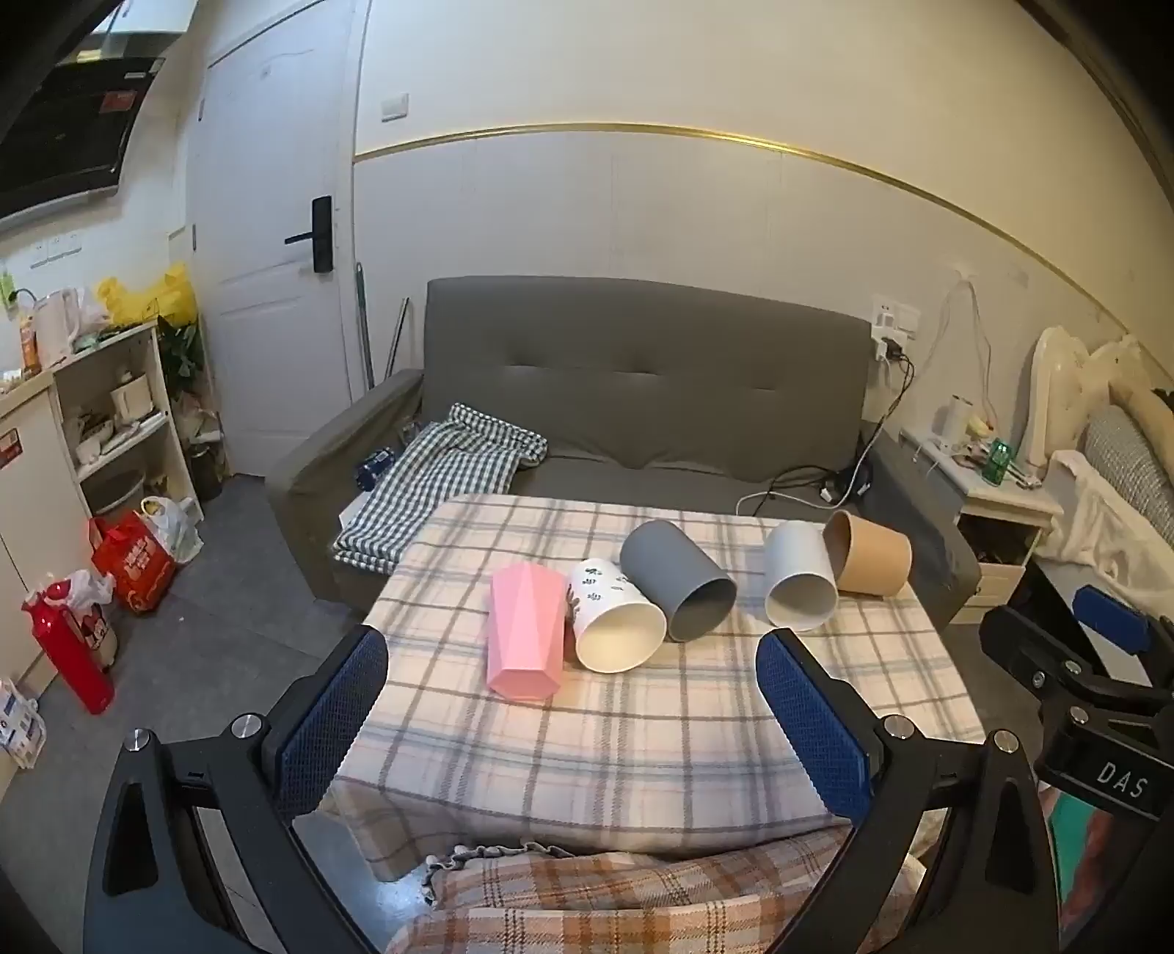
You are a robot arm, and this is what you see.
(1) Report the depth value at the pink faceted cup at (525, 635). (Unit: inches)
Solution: about 12.2 inches
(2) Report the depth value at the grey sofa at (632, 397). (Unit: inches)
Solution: about 41.6 inches
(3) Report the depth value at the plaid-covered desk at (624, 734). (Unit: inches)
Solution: about 11.6 inches
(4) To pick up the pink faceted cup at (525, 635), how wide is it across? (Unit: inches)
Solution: about 2.2 inches
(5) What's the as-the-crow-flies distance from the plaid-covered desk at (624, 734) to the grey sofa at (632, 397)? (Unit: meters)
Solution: about 0.878 meters
